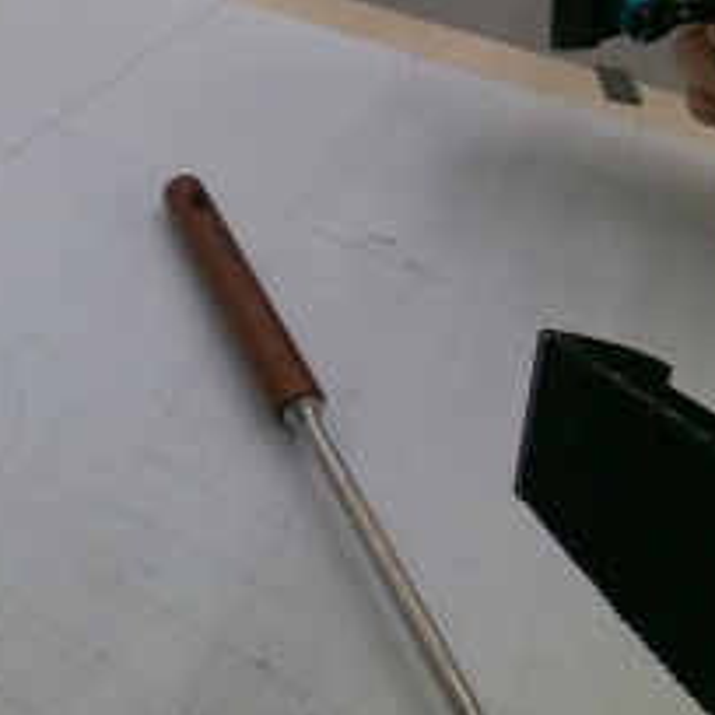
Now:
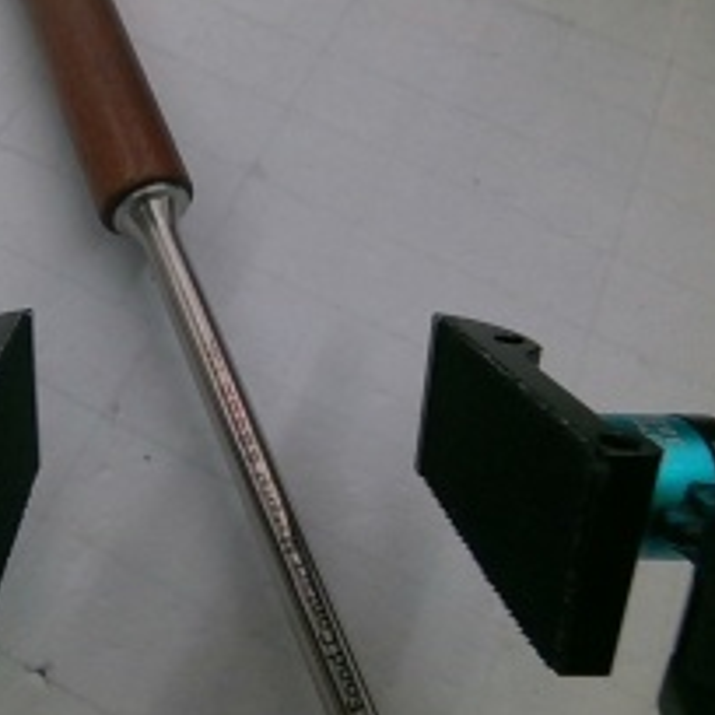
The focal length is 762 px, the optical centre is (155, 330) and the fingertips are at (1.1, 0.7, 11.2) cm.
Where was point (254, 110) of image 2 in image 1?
[348, 359]
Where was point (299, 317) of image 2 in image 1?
[389, 477]
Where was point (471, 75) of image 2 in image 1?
[476, 343]
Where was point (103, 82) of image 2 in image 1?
[272, 341]
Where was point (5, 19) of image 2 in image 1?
[195, 302]
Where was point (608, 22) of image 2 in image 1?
[558, 314]
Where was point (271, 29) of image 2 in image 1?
[353, 313]
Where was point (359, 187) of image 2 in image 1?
[416, 405]
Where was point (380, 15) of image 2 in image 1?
[417, 307]
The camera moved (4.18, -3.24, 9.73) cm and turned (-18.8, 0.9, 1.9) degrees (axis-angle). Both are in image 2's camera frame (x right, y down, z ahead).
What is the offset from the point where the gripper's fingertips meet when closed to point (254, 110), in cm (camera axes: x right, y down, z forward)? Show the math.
In image 1: (348, 359)
Lens distortion: small
Corrected for the turn = (348, 359) rotated by (18.8, -0.9, -1.9) degrees = (340, 96)
Disparity in x = 340 - 254 = 86 px
Pixels from centre = 340 - 155 = 185 px
Depth = (focal length * move right - pixels from centre * move ahead) / disparity = (762 * 4.18 - 185 * 9.73) / 86 = (3185.16 - 1800.05) / 86 = 1385.11 / 86 = 16.1 cm
Right of the camera = (x - centre x) * depth / focal length = (254 - 155) * 16.1 / 762 = 2.1 cm
Down from the camera = (y - centre y) * depth / focal length = (110 - 330) * 16.1 / 762 = -4.6 cm
From the fingertips = (right, down, depth) - fingertips = (2.1, -4.6, 16.1) - (1.1, 0.7, 11.2) = (1.0, -5.3, 4.9) cm
Between the fingers? no
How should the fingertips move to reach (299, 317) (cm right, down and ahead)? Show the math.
In image 1: (389, 477)
Lens distortion: small
Corrected for the turn = (389, 477) rotated by (18.8, -0.9, -1.9) degrees = (375, 217)
Disparity in y = 217 - 317 = -100 px
Pixels from centre = 217 - 330 = -113 px
Depth = (focal length * move down - pixels from centre * move ahead) / disparity = (762 * (-3.24) - (-113) * 9.73) / (-100) = (-2468.88 - (-1099.49)) / (-100) = -1369.39 / (-100) = 13.7 cm
Right of the camera = (x - centre x) * depth / focal length = (299 - 155) * 13.7 / 762 = 2.6 cm
Down from the camera = (y - centre y) * depth / focal length = (317 - 330) * 13.7 / 762 = -0.2 cm
From the fingertips = (right, down, depth) - fingertips = (2.6, -0.2, 13.7) - (1.1, 0.7, 11.2) = (1.5, -0.9, 2.5) cm
Between the fingers? no
